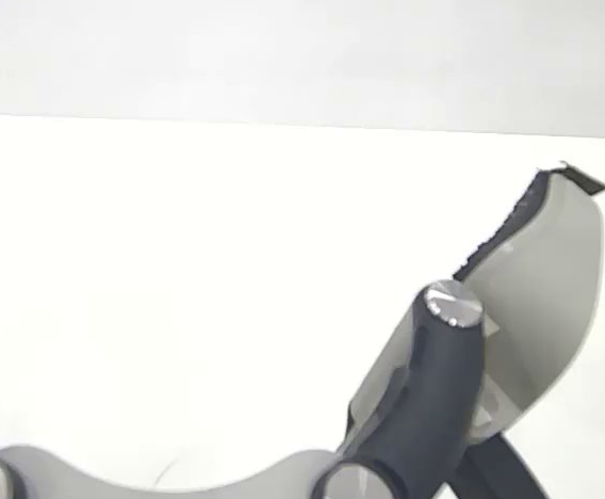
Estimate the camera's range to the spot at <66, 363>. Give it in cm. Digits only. 38.8
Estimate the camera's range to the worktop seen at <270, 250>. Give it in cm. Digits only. 40.9
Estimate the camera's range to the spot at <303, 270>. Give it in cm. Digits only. 39.6
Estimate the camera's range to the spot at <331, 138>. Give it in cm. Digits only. 45.3
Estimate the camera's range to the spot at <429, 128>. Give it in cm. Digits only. 123.9
